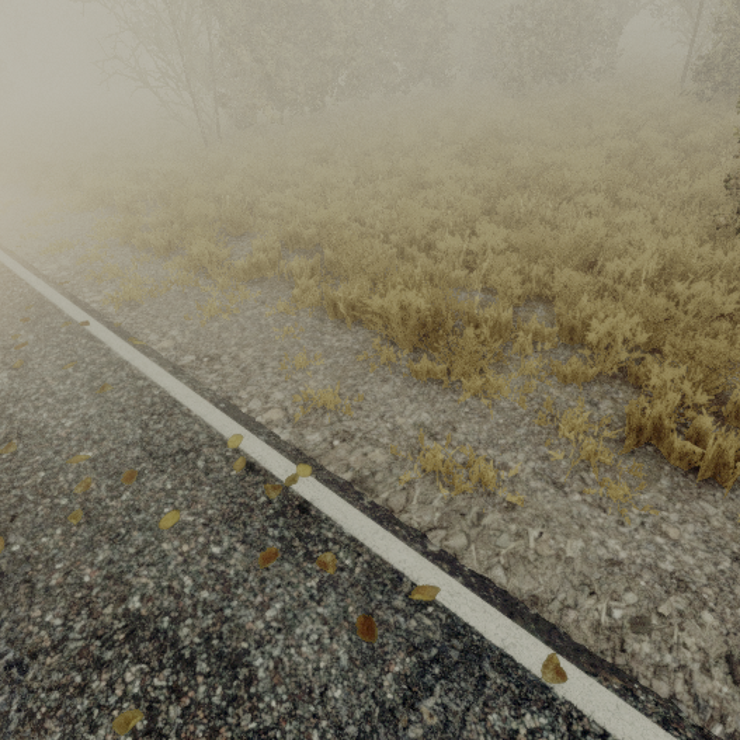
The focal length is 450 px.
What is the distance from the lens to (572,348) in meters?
4.54

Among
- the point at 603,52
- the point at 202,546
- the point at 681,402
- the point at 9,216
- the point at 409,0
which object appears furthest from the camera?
the point at 603,52

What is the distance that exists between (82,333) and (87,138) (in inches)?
626

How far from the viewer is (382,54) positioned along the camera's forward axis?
16650 millimetres

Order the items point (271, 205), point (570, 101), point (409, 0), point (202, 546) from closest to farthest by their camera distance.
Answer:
1. point (202, 546)
2. point (271, 205)
3. point (570, 101)
4. point (409, 0)

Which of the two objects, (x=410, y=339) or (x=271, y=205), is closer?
(x=410, y=339)

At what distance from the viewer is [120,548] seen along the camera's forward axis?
2.85 metres

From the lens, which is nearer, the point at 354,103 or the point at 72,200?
the point at 72,200

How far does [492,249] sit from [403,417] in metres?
3.67

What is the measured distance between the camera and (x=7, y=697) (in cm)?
221

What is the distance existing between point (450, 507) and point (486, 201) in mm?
7279

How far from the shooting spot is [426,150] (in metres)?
11.2

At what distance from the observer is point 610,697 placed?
2.16 metres

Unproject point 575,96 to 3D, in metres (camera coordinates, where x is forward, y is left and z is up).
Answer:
(14.78, -6.76, 9.09)

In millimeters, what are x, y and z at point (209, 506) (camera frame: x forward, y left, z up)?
(3093, 1106, -932)

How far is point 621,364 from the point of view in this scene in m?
4.12

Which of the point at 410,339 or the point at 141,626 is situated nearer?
the point at 141,626

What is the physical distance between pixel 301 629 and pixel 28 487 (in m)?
2.38

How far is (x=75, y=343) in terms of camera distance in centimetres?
500

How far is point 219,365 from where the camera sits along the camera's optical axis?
4.74 metres

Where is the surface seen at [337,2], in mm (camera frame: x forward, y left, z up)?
(14252, 1076, 12032)

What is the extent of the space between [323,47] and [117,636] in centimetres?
1855

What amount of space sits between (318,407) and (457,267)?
306 cm
